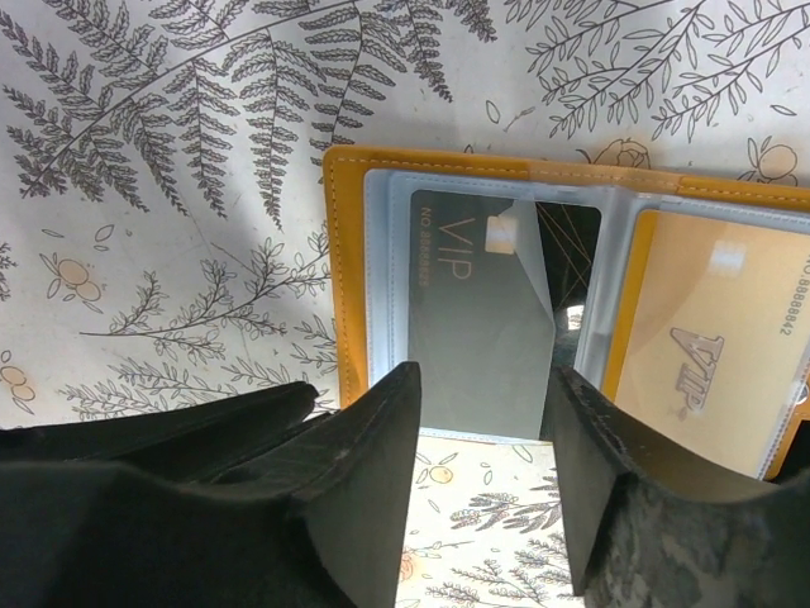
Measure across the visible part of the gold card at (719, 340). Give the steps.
Physical span ≈ 5.7 cm
Edge pixels: (616, 317), (809, 361)
Span in the image = √((809 − 616)² + (361 − 317)²) = 198 px
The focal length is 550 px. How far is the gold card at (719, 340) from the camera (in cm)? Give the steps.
Depth = focal length × physical span / span in the image = 550 × 5.7 / 198 = 15.8 cm
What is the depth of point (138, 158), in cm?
16.5
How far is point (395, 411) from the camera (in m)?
0.113
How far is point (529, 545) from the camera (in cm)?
23.5
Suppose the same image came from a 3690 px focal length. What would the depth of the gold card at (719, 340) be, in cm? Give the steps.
Depth = focal length × physical span / span in the image = 3690 × 5.7 / 198 = 106.2 cm
